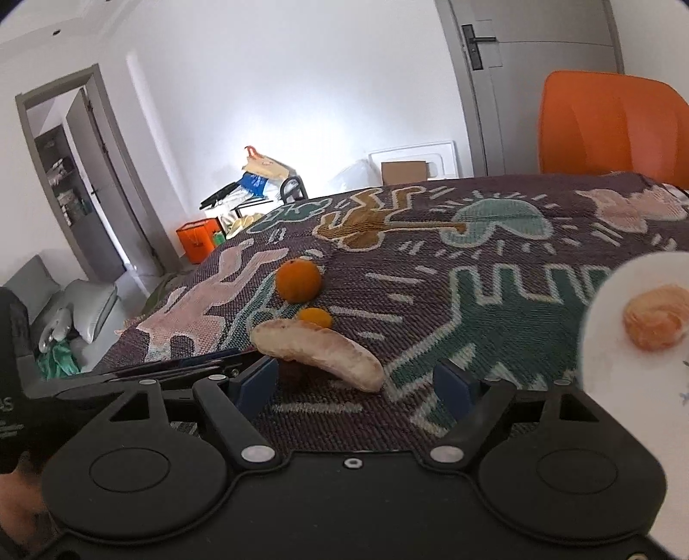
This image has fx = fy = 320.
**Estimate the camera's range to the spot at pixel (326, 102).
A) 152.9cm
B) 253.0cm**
A)

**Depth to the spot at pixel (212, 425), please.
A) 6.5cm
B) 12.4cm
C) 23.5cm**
A)

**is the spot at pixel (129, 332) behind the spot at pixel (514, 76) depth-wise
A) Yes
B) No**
B)

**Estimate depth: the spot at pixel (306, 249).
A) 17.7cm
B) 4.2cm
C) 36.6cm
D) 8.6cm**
C)

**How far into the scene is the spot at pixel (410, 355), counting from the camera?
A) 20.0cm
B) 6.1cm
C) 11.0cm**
A)

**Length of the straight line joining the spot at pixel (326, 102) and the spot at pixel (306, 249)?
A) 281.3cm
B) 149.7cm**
B)

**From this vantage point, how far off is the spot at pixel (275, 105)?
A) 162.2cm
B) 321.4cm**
A)

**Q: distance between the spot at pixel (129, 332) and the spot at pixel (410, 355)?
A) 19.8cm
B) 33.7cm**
B)

